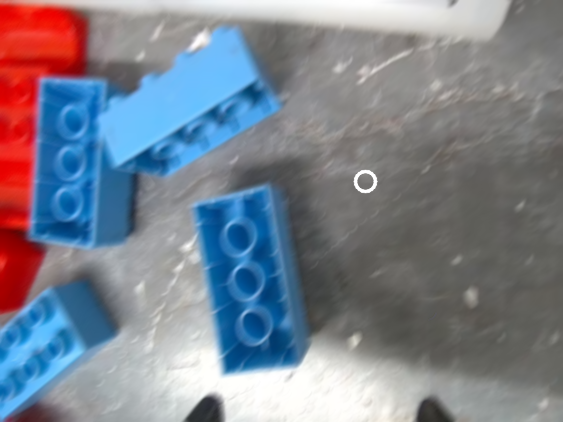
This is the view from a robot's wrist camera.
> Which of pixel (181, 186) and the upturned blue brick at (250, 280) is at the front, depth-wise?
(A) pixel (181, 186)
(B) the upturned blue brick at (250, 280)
B
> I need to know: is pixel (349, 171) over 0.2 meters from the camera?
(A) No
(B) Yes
A
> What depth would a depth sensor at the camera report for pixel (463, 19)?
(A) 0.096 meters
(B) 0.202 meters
A
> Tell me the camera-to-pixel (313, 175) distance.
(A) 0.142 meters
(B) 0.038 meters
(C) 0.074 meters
A
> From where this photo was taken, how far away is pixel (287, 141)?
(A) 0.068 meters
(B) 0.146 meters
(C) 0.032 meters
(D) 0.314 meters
B
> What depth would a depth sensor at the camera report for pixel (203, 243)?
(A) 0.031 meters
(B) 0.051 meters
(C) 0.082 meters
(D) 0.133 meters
D
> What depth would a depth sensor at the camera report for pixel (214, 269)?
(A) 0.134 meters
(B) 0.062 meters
A
